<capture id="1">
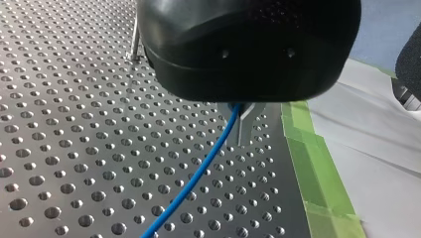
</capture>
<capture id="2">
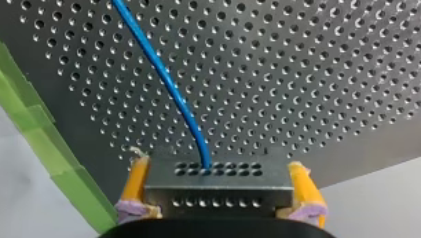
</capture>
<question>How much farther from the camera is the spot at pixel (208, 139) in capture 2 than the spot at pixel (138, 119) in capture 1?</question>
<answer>7.9 in.</answer>
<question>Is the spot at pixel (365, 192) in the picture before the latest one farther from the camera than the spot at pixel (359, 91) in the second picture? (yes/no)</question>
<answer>No.</answer>
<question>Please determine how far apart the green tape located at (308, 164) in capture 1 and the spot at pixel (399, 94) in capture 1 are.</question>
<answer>19.9 in.</answer>
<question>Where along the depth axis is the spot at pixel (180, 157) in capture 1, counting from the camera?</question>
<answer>10.0 in.</answer>
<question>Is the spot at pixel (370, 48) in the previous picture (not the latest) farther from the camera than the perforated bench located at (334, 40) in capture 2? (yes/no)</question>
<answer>Yes.</answer>
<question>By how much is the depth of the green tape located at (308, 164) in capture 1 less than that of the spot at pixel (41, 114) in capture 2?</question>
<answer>5.7 in.</answer>
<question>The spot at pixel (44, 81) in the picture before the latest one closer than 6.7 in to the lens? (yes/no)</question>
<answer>No.</answer>
